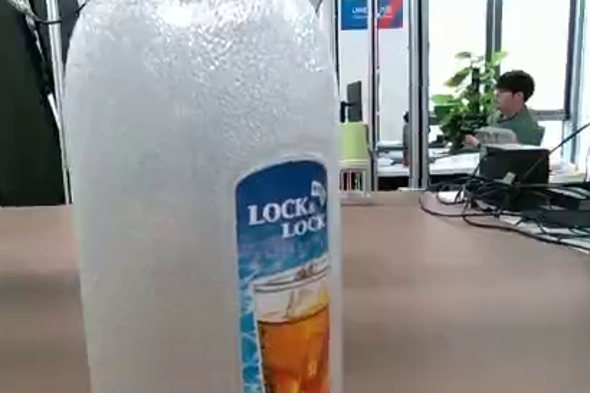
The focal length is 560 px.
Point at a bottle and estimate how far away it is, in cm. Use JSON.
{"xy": [203, 102], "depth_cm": 14.8}
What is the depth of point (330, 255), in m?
0.18
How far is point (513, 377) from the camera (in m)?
0.40
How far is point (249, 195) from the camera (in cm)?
15.5
